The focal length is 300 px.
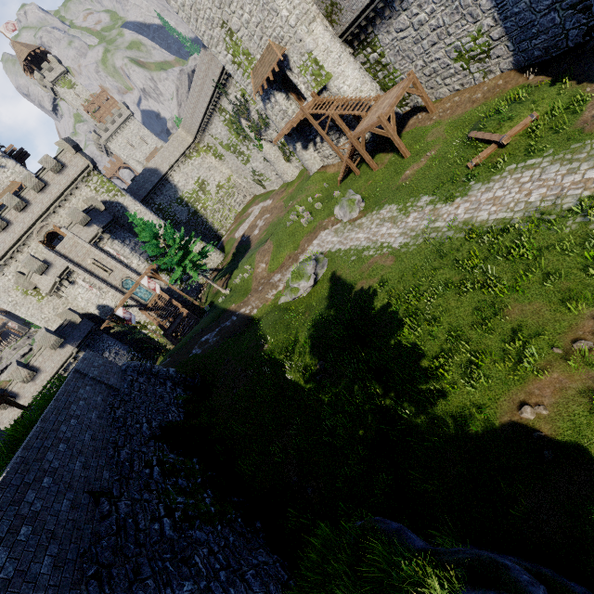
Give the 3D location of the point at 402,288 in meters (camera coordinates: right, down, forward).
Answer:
(4.35, -0.36, 12.27)

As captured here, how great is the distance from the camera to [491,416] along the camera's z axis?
755 cm

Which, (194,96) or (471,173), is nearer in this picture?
(471,173)

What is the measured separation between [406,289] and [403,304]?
1085mm

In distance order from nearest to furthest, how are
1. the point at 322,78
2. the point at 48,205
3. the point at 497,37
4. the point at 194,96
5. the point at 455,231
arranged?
the point at 455,231 < the point at 497,37 < the point at 322,78 < the point at 48,205 < the point at 194,96

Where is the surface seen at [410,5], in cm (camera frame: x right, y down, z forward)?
(645, -1655, 1684)

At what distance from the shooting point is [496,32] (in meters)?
15.1

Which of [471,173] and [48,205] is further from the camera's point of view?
[48,205]

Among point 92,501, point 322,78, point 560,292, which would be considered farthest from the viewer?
point 322,78

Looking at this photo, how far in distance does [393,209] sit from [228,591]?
56.5ft

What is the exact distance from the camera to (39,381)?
101 ft

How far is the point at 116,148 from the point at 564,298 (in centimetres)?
9206

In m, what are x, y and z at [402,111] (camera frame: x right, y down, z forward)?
(8.60, -15.11, 24.23)

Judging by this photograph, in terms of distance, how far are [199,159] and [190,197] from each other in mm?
6669

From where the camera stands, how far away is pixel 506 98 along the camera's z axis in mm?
15281

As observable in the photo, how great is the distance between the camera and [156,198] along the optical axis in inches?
1902

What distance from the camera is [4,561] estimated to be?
502cm

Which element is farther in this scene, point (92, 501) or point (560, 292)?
point (560, 292)

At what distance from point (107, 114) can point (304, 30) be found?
7492 cm

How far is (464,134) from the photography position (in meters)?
16.5

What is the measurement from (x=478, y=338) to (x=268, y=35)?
84.5 ft

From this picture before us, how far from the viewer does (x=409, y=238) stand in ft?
47.6

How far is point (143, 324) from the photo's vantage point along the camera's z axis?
35406 millimetres
